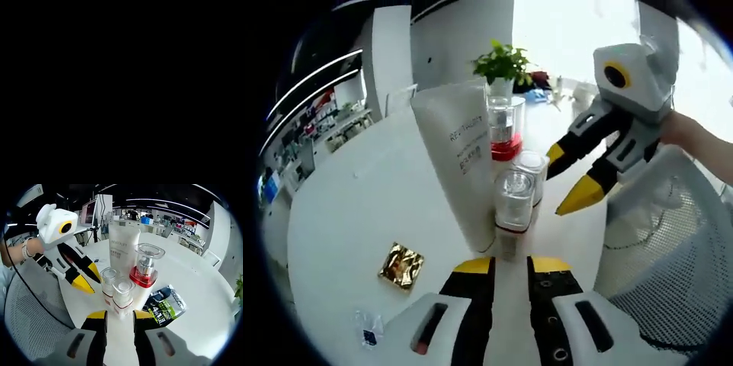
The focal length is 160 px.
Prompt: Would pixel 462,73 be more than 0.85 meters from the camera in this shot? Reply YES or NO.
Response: YES.

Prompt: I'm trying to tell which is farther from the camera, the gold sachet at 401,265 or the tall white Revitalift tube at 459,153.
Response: The gold sachet.

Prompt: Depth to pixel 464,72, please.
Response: 2.022 meters.

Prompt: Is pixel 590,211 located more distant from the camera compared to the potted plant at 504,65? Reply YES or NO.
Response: NO.

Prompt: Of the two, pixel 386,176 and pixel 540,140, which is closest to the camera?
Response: Pixel 386,176.

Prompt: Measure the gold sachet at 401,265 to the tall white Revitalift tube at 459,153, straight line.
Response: 0.192 meters.

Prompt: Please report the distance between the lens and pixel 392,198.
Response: 0.261 meters.

